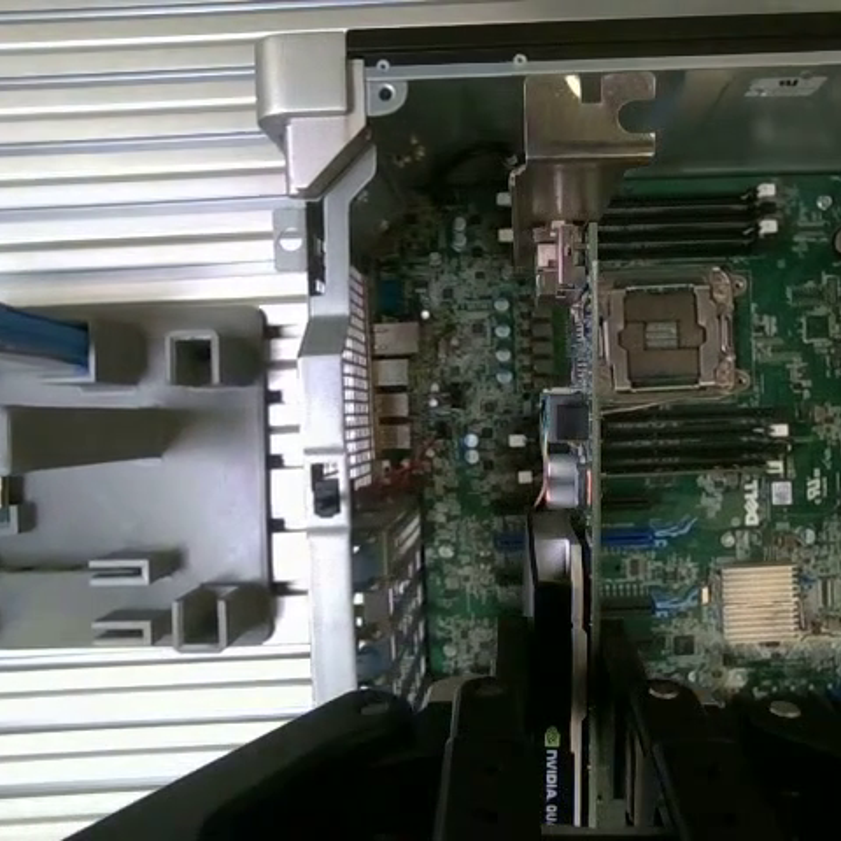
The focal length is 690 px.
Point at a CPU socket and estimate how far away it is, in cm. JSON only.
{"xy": [670, 328], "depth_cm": 39.8}
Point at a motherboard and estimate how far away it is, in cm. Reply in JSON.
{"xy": [743, 358], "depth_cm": 40.0}
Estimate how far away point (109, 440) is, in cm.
36.4
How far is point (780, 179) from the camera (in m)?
0.397
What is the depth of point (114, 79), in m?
0.419
